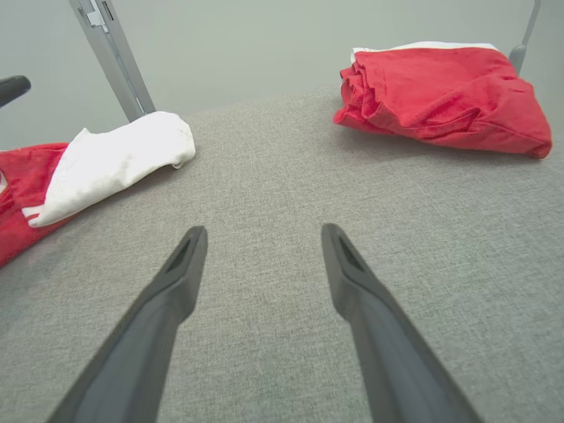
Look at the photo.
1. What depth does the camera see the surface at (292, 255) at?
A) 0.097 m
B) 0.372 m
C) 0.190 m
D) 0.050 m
C)
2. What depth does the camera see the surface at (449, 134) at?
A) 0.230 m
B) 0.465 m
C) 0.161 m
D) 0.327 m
A)
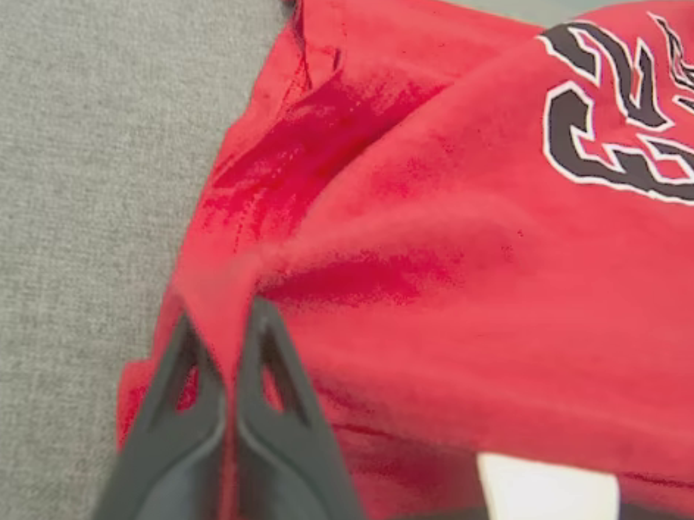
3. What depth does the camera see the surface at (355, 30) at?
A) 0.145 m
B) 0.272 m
B)
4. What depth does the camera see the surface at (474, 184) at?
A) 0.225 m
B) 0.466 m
A)
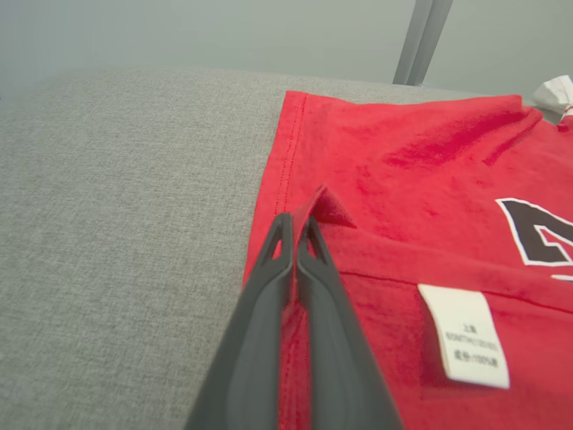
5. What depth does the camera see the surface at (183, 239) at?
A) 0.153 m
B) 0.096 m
A)
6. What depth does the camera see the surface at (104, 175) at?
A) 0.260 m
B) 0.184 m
B)
